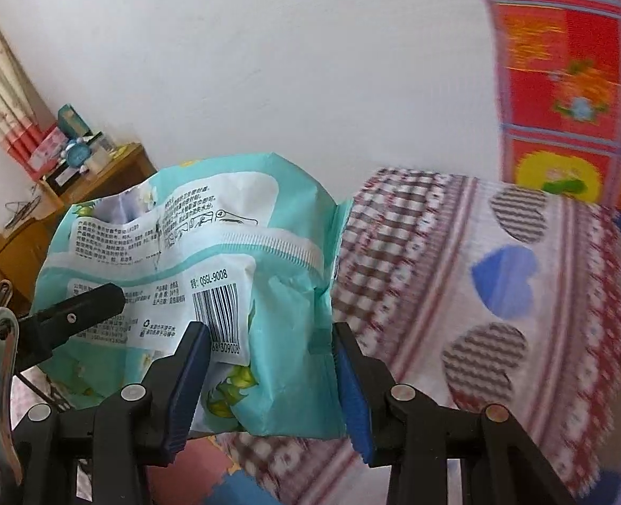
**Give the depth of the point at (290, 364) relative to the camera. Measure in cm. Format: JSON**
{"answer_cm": 10.3}

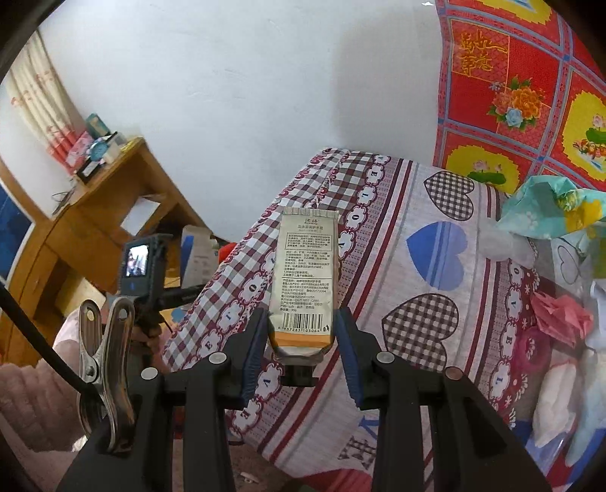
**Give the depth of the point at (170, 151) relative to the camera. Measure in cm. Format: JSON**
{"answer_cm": 67.8}

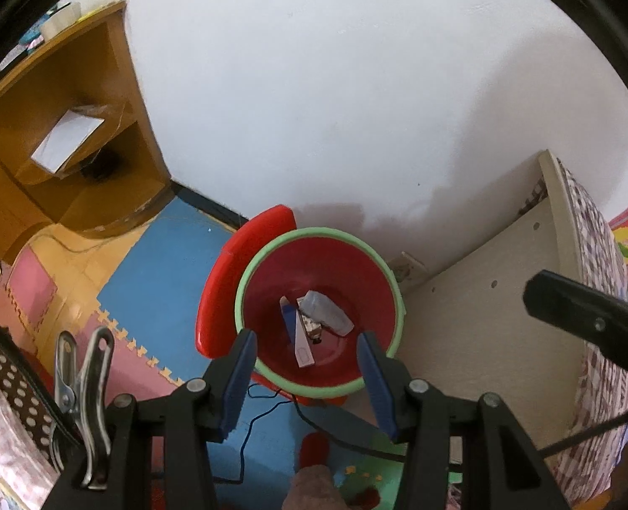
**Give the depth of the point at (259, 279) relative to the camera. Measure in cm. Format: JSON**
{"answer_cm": 40.8}

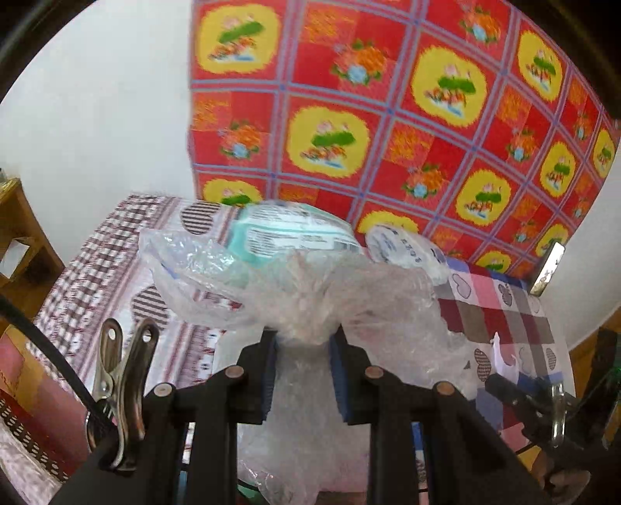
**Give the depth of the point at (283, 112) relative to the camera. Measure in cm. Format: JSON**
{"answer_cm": 28.1}

